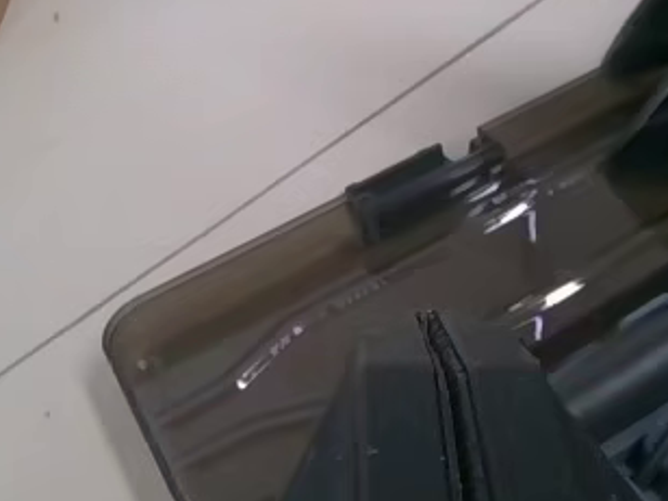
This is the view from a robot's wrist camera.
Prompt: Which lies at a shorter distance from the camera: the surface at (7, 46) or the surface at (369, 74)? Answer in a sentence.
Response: In the comparison between the surface at (7, 46) and the surface at (369, 74), the closer to the camera is the surface at (369, 74).

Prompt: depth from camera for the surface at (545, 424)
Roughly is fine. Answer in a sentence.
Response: The surface at (545, 424) appears at a camera distance of 3 inches.

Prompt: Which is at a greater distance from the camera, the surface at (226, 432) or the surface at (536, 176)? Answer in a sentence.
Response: Of the pair the surface at (226, 432) and the surface at (536, 176), the one farther out is the surface at (536, 176).

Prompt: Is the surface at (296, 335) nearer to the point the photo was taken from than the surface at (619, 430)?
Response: no

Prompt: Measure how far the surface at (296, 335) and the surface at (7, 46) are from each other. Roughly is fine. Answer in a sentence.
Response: distance from the surface at (296, 335) to the surface at (7, 46) is roughly 11 inches

